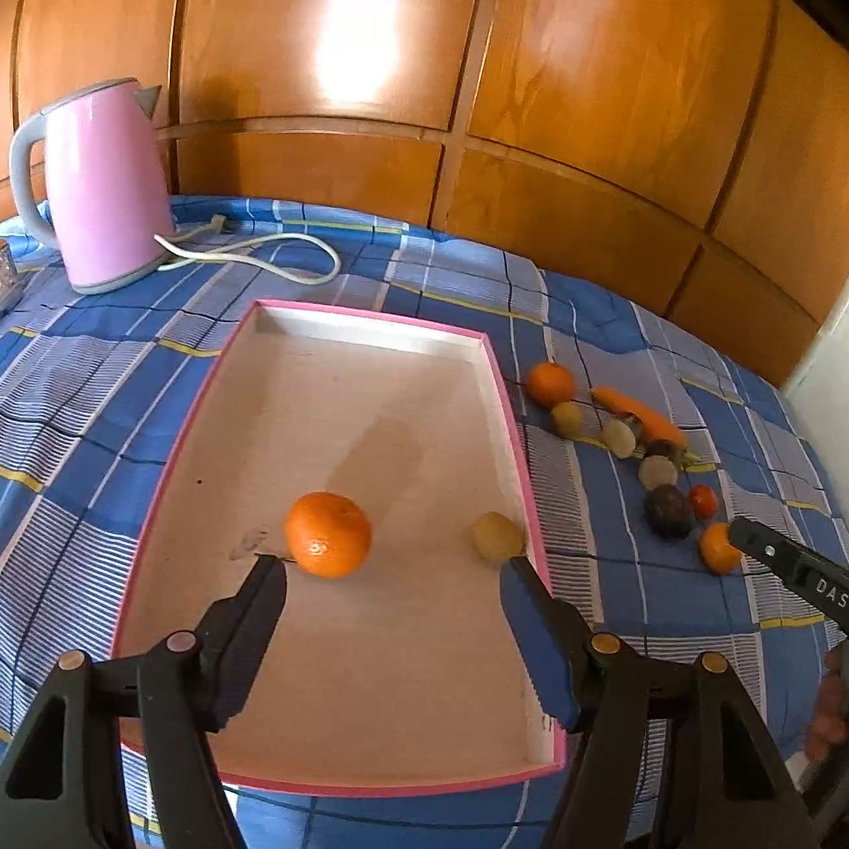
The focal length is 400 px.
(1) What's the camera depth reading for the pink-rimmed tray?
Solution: Approx. 0.19 metres
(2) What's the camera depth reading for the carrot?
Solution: Approx. 0.30 metres
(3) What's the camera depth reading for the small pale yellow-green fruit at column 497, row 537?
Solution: Approx. 0.19 metres
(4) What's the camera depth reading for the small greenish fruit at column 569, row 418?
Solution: Approx. 0.28 metres
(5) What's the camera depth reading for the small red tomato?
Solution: Approx. 0.24 metres
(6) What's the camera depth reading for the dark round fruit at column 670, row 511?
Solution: Approx. 0.23 metres
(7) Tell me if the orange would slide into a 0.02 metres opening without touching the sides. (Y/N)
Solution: N
